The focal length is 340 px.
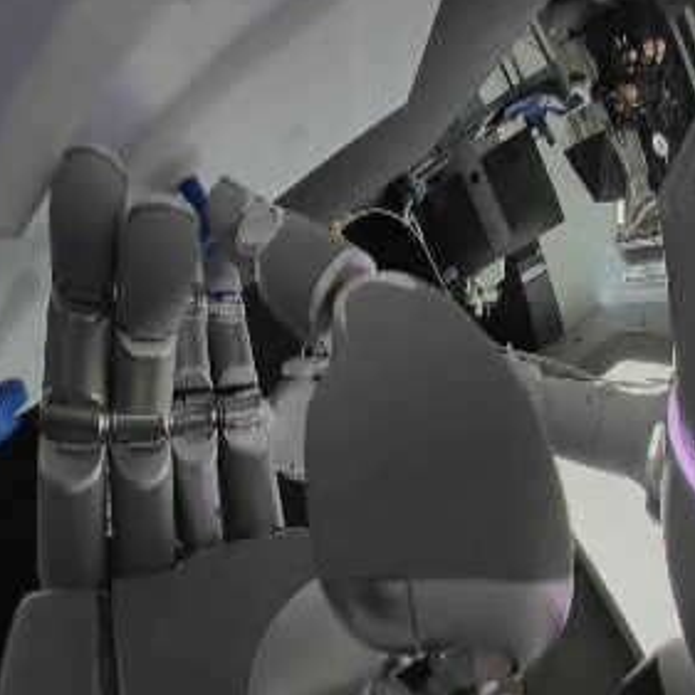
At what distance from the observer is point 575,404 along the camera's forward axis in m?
0.40

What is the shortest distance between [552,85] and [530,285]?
2415 mm

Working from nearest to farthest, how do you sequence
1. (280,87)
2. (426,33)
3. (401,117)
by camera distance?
(280,87), (426,33), (401,117)

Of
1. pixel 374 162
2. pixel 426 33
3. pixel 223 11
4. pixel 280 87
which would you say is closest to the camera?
pixel 223 11

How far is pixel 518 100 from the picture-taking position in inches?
36.15

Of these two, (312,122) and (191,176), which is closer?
(191,176)

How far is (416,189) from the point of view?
1095mm

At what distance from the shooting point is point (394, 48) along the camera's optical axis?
132 mm

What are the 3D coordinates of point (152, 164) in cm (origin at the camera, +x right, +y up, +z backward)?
(-6.4, 5.0, -9.2)

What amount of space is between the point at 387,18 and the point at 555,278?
351.6 cm

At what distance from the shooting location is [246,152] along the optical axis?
13.3cm

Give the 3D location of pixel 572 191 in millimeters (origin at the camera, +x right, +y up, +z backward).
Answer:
(2140, 1117, -2659)

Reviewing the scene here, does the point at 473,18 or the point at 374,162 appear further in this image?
the point at 374,162

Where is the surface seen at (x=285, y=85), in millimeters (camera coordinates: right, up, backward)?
(-20, 77, -106)

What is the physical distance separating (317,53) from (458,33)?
0.12m

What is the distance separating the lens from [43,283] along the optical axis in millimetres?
97

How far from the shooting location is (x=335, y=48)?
0.10 metres

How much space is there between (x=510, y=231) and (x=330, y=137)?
3.580 feet

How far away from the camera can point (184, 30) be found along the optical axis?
2.22 inches

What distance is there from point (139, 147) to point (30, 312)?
93 mm

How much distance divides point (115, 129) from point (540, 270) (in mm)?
3564

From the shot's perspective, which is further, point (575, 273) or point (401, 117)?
point (575, 273)

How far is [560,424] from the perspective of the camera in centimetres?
41.0
